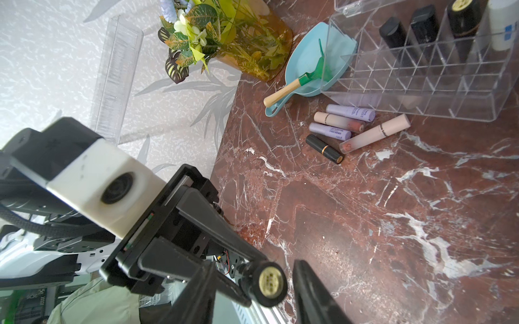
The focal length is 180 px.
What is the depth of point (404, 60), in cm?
26.0
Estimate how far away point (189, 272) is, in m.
0.125
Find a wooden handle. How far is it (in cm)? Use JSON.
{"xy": [294, 84], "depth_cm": 38.8}
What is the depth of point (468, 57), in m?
0.209
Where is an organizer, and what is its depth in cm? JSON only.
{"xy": [417, 79], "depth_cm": 24.6}
